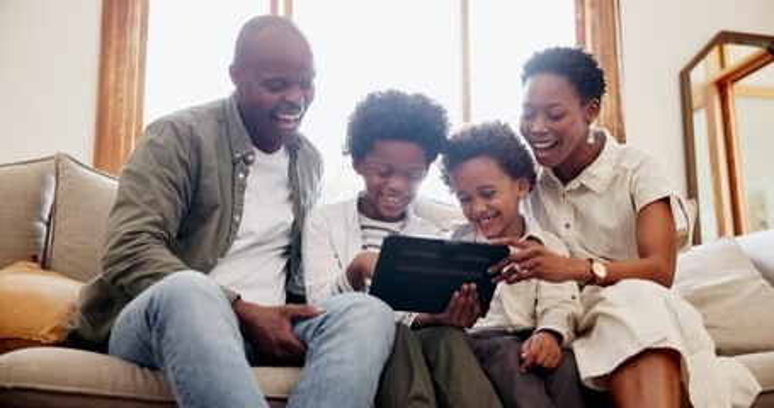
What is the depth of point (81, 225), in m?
1.804
